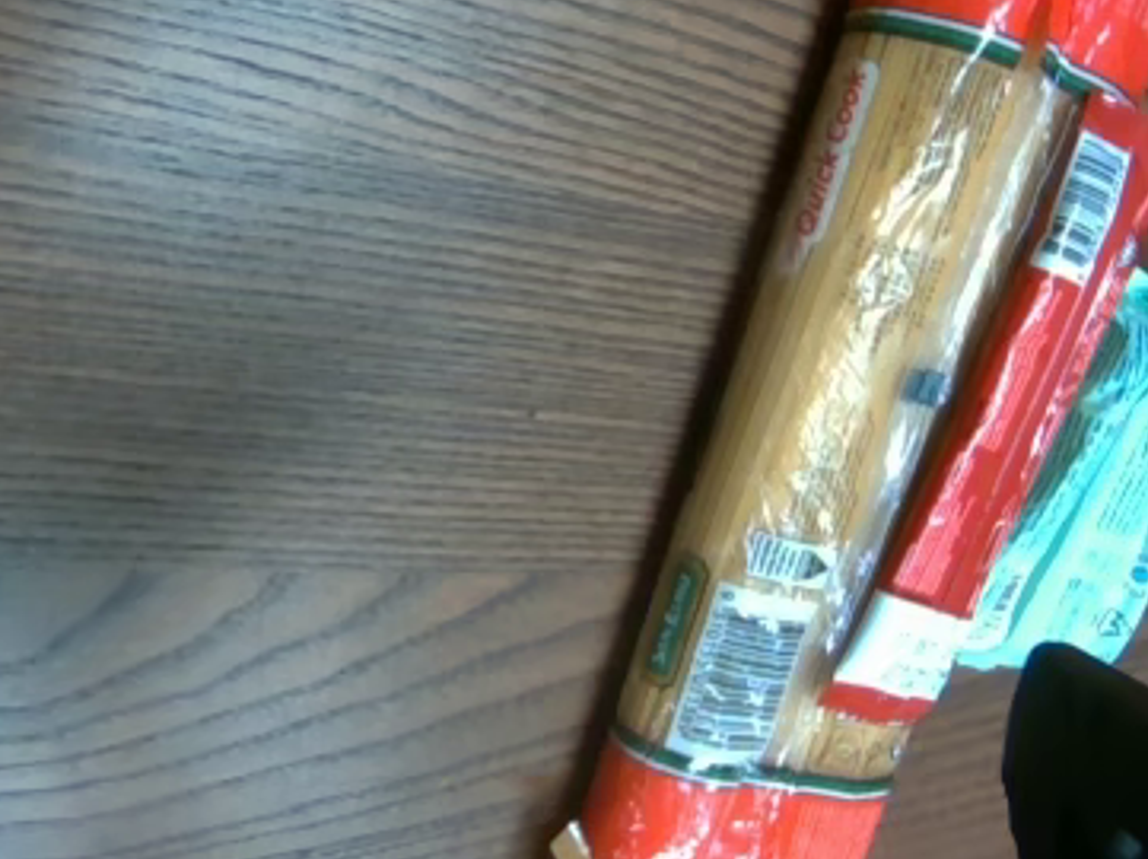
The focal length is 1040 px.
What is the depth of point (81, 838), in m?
0.226
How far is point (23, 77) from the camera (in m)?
0.188
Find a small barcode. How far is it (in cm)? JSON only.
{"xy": [1089, 198], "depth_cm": 23.5}
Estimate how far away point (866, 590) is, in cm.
24.9
